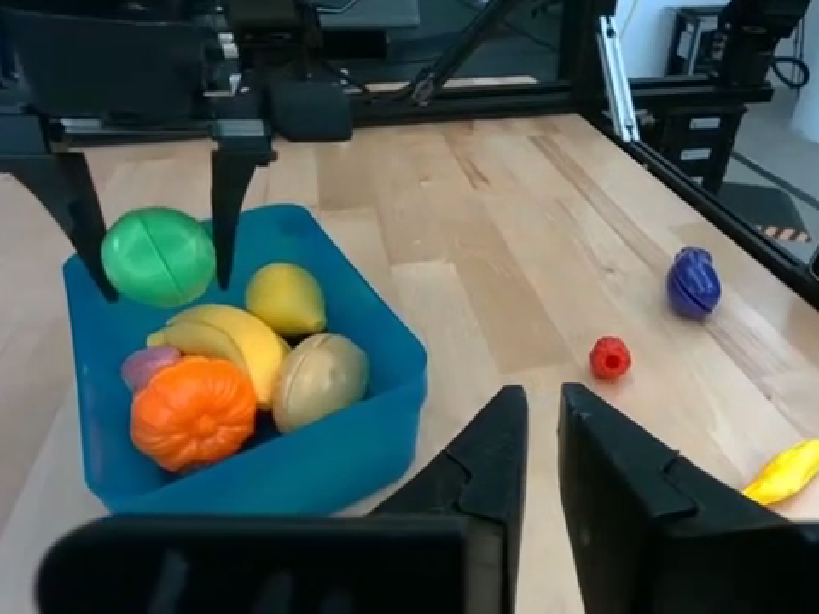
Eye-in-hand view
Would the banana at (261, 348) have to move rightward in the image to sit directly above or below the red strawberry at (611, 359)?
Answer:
yes
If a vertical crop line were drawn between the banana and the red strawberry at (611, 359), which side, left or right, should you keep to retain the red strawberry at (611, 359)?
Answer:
right
